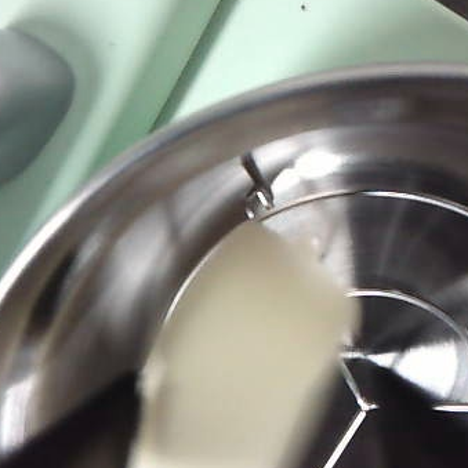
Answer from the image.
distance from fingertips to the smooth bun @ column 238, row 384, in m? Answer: I'd put it at 0.012 m.
